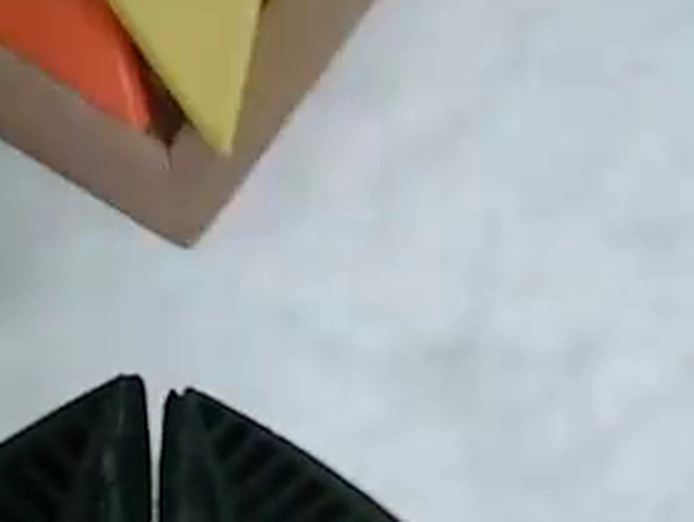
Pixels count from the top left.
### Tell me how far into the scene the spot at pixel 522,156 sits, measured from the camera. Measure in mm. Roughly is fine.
135 mm

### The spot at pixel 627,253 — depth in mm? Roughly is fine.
142 mm

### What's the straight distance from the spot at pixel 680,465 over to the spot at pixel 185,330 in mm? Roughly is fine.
69 mm

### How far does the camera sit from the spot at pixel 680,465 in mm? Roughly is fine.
157 mm

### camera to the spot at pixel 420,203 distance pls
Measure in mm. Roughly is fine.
137 mm

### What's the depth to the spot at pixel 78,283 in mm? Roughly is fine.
139 mm

